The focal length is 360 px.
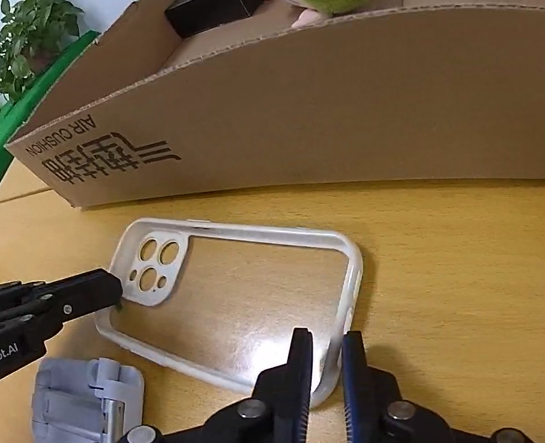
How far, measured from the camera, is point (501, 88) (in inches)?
3.63

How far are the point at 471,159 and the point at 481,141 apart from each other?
0.012m

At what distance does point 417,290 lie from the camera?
12.8 centimetres

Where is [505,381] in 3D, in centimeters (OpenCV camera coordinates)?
(7.9, 5.6, 9.5)

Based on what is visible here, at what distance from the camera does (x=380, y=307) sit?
0.432ft

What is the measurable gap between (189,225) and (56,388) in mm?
129

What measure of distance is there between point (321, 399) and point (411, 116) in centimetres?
11.0

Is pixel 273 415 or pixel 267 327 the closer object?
pixel 273 415

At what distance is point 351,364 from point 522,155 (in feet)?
0.341

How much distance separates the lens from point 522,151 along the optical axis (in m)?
0.112

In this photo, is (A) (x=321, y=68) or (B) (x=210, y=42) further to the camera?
(B) (x=210, y=42)

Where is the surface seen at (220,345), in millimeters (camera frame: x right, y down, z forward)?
(-25, 55, 154)

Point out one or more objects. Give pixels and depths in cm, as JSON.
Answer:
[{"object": "grey folding stand", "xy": [87, 412], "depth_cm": 14.1}]

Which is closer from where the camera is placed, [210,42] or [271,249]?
[271,249]

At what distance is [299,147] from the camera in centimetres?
15.0

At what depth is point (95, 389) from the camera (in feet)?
0.495

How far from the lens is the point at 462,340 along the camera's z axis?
11.0cm

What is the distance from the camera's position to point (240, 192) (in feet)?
0.657
